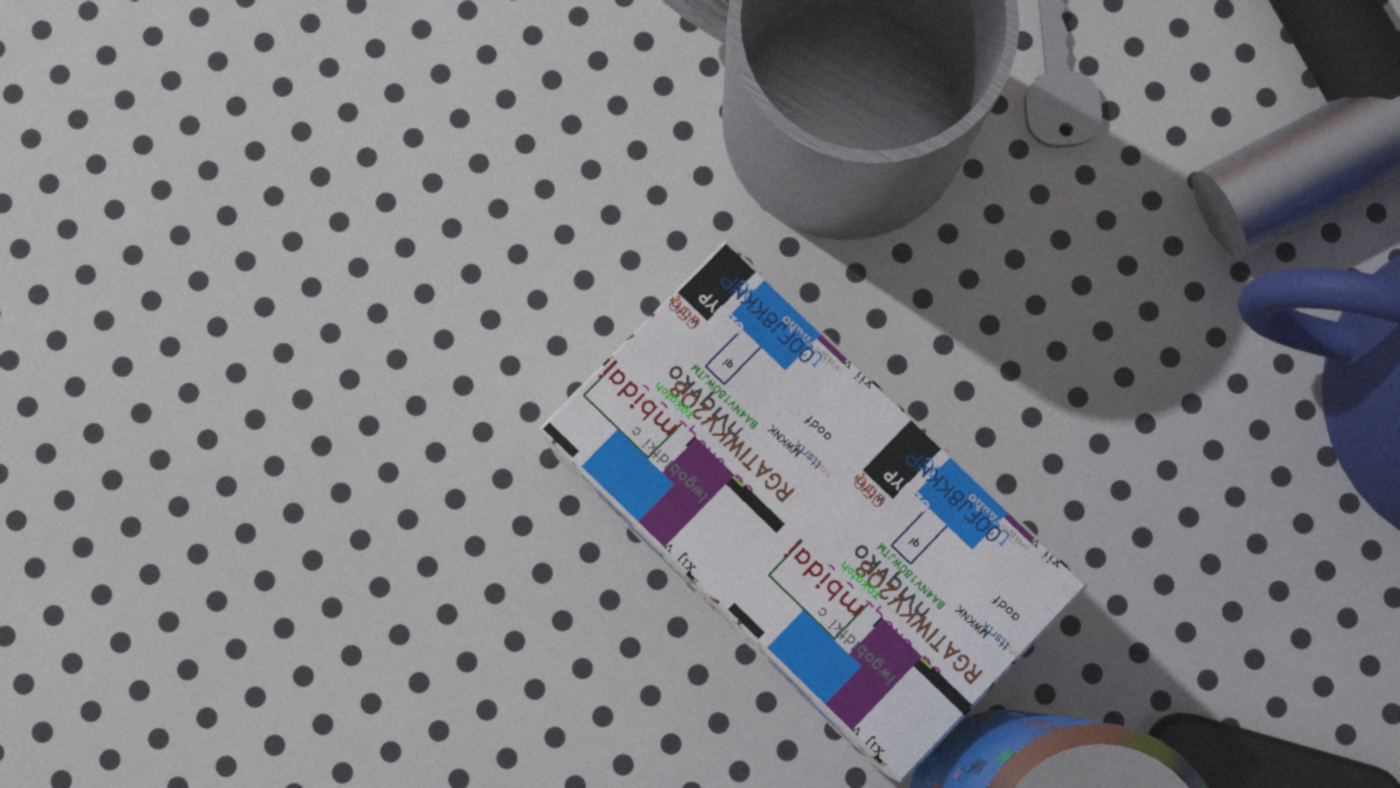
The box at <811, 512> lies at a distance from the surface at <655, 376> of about 49mm.
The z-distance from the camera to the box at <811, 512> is 489mm.
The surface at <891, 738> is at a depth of 483mm.
